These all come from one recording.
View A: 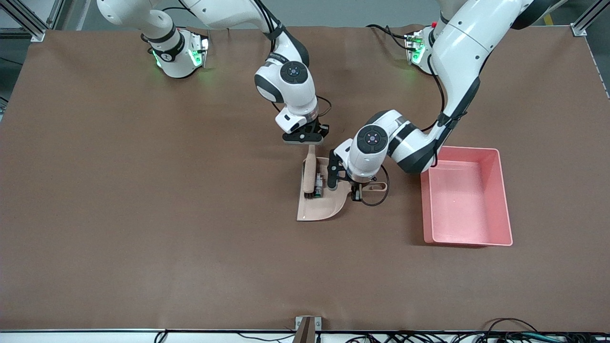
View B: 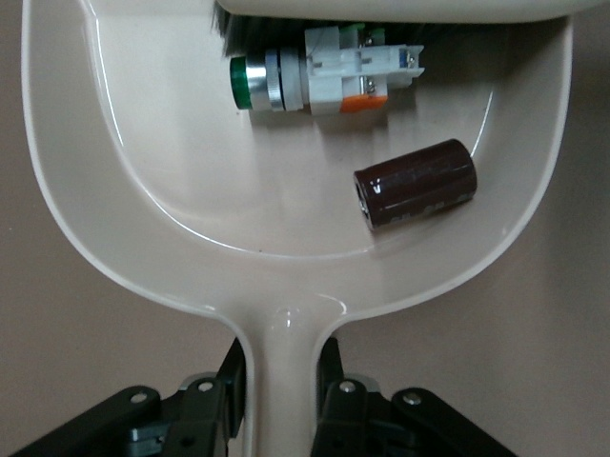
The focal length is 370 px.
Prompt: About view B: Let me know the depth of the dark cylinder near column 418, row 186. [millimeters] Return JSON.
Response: {"result_mm": 187}

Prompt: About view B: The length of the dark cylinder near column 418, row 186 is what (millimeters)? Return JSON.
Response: {"result_mm": 60}

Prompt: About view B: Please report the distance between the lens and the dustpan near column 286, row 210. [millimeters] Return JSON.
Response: {"result_mm": 215}

